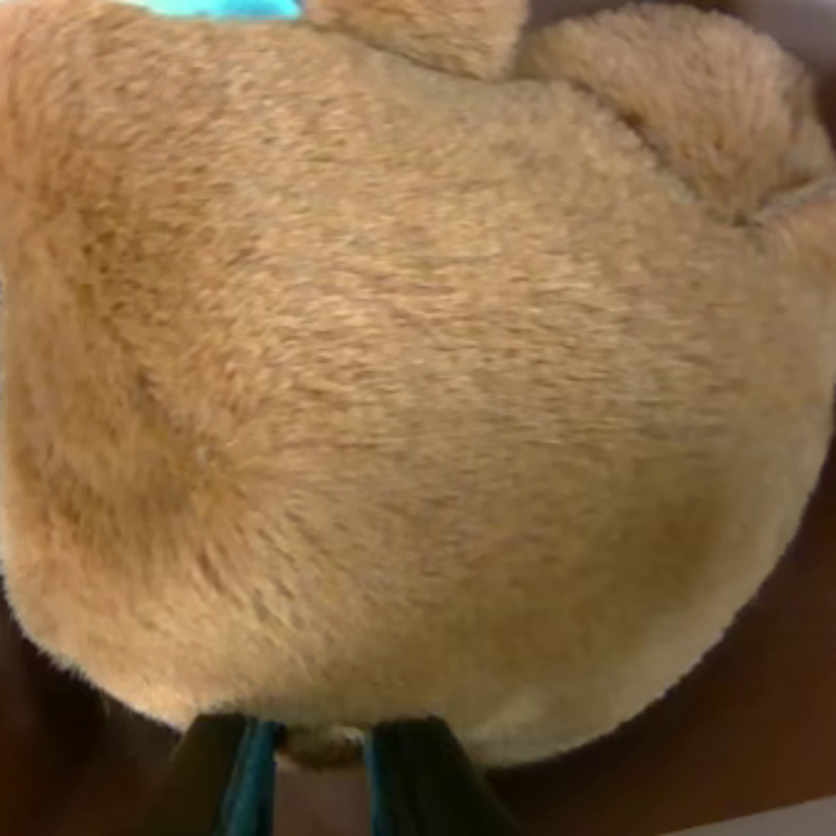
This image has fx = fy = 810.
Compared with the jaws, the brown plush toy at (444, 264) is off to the right.
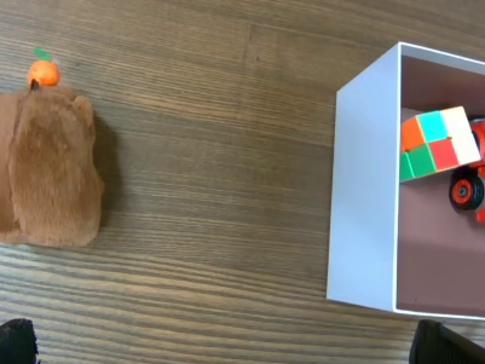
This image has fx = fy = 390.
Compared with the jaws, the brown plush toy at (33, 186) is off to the left.
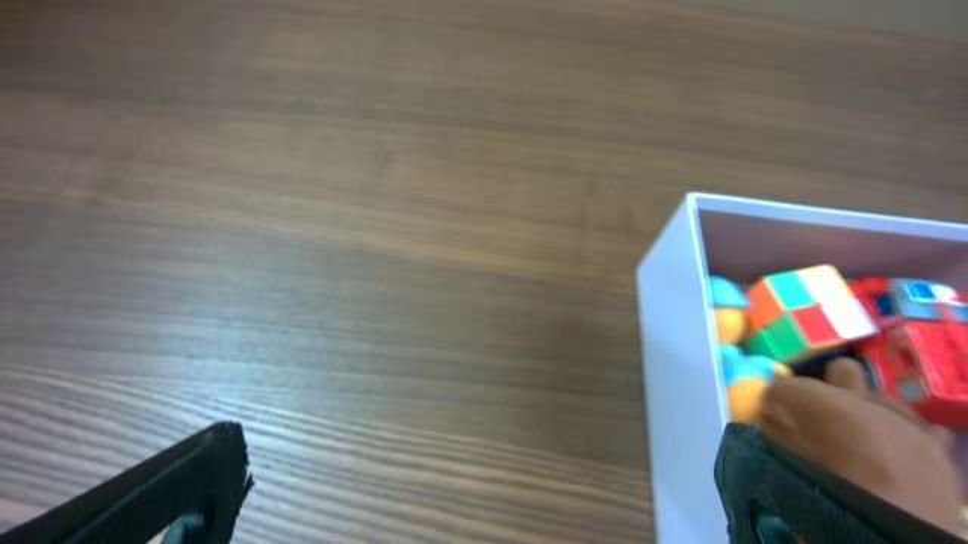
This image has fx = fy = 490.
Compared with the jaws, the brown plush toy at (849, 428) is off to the right.
